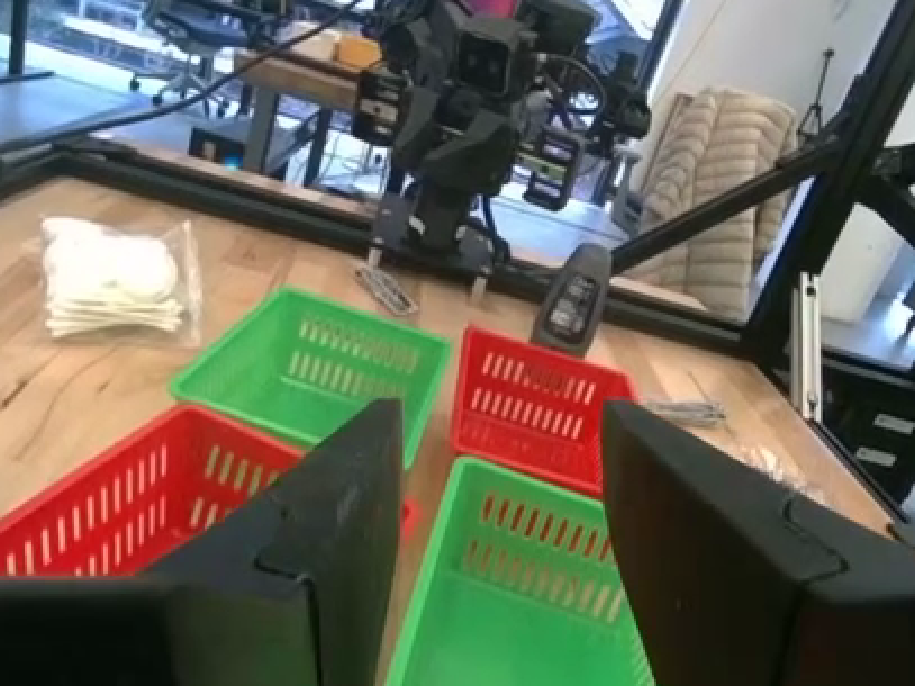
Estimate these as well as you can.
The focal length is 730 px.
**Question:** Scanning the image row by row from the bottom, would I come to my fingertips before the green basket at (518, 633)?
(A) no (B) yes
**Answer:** A

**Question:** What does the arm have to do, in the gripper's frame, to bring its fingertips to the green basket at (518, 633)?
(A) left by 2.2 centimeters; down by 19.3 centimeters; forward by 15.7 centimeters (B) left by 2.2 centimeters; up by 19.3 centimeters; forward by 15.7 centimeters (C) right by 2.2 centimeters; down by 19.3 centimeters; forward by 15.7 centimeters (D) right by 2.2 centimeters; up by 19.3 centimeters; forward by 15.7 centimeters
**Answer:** C

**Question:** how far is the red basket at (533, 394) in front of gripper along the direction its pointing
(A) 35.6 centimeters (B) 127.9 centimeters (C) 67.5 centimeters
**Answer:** A

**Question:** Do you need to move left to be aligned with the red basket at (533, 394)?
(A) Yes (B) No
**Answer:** B

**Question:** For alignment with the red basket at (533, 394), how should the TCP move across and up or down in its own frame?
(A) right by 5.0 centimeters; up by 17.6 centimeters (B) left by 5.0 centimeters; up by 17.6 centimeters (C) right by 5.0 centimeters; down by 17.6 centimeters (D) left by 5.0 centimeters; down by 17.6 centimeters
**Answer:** C

